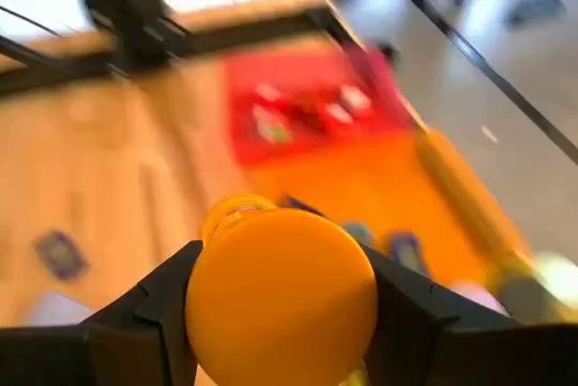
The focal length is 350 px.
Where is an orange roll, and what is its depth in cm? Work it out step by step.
Location: (279, 292)
Edge pixels: (187, 290), (376, 290)
Apparent size = 376 - 187 = 189 px
True size ≈ 4.2 cm
Depth = focal length · true size / apparent size = 350 · 4.2 / 189 = 7.8 cm
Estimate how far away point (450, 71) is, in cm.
192.4
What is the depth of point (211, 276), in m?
0.073
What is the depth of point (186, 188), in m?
0.501
